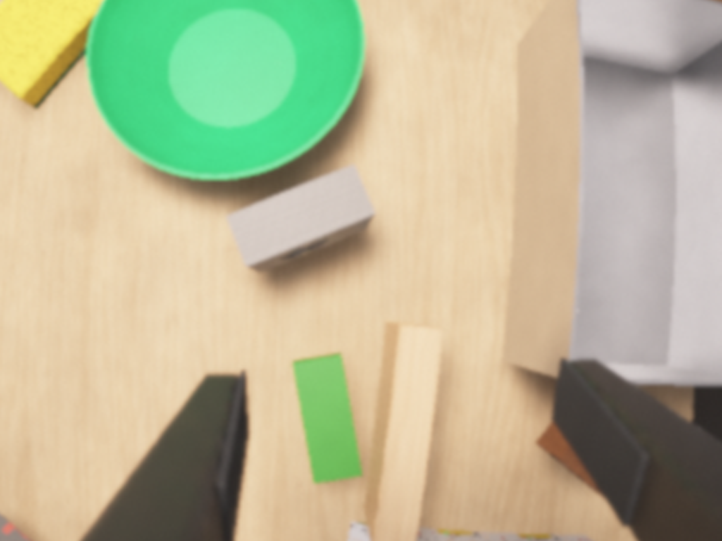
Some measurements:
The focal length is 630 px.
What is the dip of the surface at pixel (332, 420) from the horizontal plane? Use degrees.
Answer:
0
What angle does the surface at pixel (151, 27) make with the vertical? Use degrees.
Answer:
48
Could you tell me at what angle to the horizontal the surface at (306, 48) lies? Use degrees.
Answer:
39
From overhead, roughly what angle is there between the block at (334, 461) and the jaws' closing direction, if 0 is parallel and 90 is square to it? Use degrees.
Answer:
81
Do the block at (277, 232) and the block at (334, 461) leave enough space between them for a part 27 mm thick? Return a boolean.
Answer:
true
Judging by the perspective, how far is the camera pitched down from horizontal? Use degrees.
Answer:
85
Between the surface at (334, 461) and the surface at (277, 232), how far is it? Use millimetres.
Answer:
132
